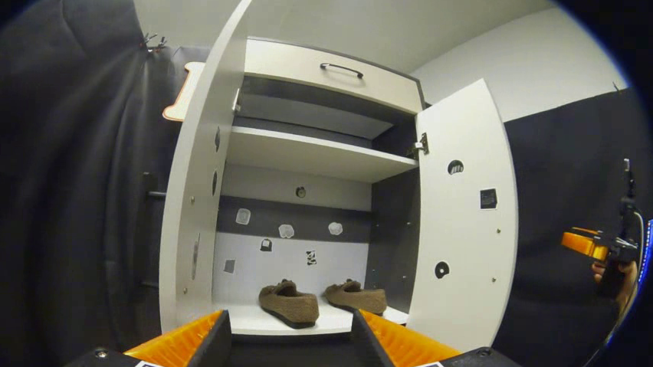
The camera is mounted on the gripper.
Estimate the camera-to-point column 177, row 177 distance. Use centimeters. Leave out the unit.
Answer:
16.6
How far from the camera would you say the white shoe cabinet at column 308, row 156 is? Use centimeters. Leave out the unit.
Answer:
61.6
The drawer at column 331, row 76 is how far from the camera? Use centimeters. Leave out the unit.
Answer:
57.2
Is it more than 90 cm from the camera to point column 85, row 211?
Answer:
no
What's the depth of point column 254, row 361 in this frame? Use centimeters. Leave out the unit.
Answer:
46.4
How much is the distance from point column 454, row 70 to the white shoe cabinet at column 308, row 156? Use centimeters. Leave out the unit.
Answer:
170.1
